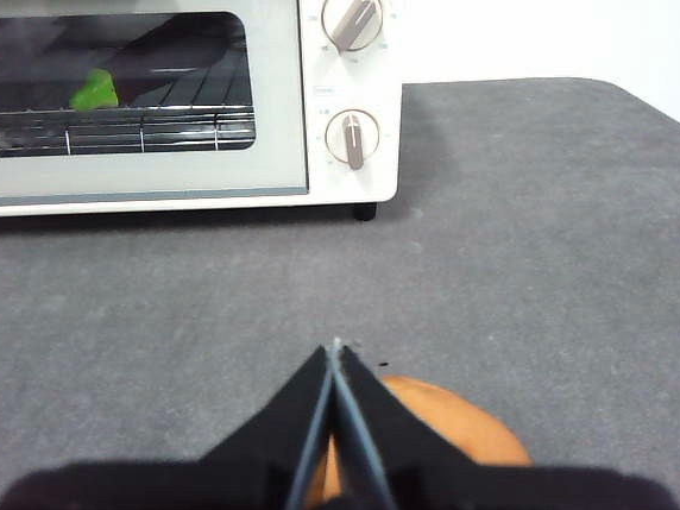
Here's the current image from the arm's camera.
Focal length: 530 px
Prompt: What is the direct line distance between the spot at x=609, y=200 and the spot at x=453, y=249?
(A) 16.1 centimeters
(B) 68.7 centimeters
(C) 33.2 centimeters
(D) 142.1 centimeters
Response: (A) 16.1 centimeters

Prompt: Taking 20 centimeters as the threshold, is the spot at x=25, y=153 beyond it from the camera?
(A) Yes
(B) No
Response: (A) Yes

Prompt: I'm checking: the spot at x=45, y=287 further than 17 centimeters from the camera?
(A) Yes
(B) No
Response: (A) Yes

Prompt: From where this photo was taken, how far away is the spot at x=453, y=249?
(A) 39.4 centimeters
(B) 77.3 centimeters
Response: (A) 39.4 centimeters

